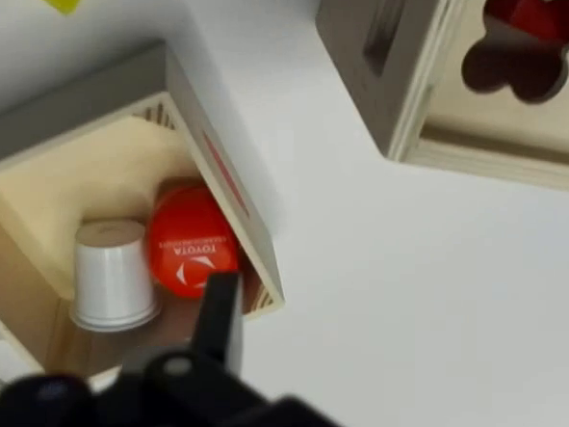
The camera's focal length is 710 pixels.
Operator: So how far away from us is the white cup at (111, 278) in this picture? Tell me briefly.
Robot: The estimated depth of the white cup at (111, 278) from the camera is 36cm.
Operator: So how far away from us is the open shallow wooden tray at (200, 143) in this picture? Tell me briefly.
Robot: The estimated depth of the open shallow wooden tray at (200, 143) from the camera is 32cm.
Operator: So how far away from us is pixel (271, 410) in this picture? Tell me briefly.
Robot: The estimated depth of pixel (271, 410) from the camera is 10cm.
Operator: So how far away from us is pixel (369, 38) in this picture? Tell me briefly.
Robot: The estimated depth of pixel (369, 38) from the camera is 27cm.
Operator: So how far away from us is pixel (179, 121) in this picture? Tell me briefly.
Robot: The estimated depth of pixel (179, 121) from the camera is 30cm.
